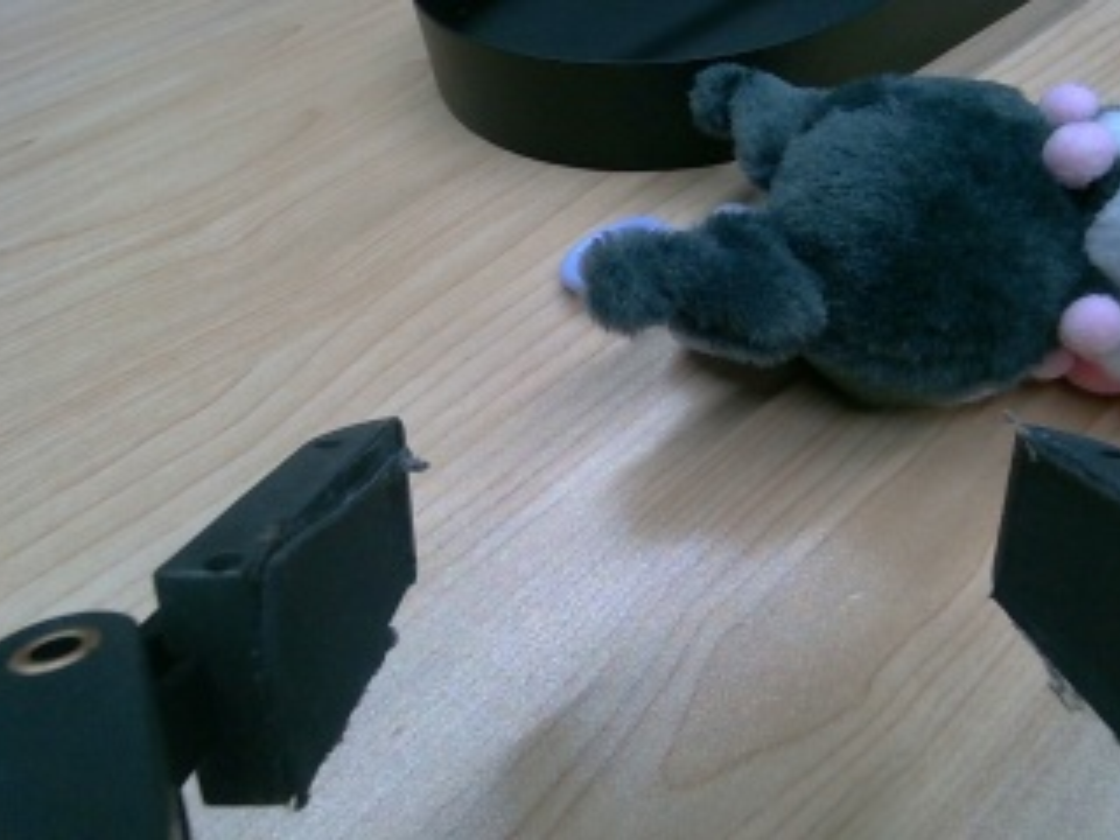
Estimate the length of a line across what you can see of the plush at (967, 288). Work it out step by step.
Physical size ≈ 5.7 cm
Edge pixels: (962, 401), (977, 83)
Size in the image = √((977 − 962)² + (401 − 83)²) = 318 px
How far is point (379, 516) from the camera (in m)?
0.087
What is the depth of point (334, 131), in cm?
23.6
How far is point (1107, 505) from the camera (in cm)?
7.3
